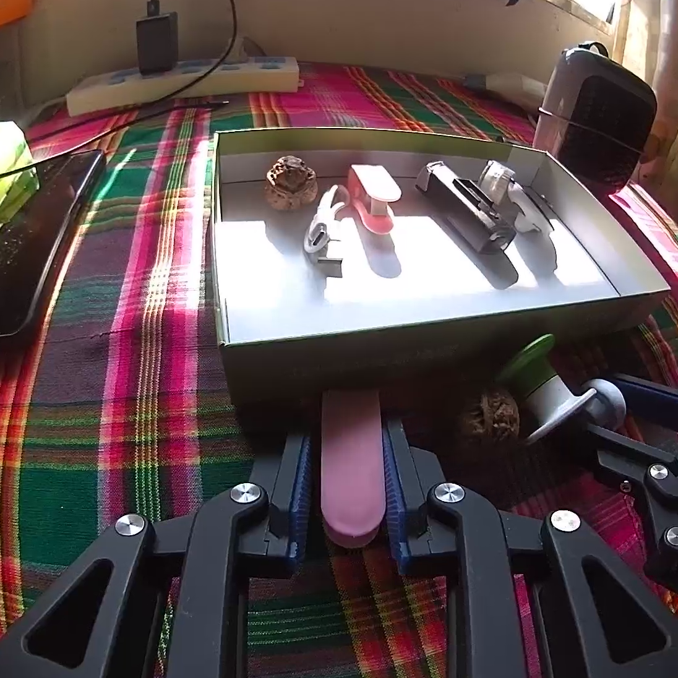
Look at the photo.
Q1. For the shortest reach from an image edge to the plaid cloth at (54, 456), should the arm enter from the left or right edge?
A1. left

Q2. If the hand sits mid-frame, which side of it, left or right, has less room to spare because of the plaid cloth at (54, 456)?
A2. left

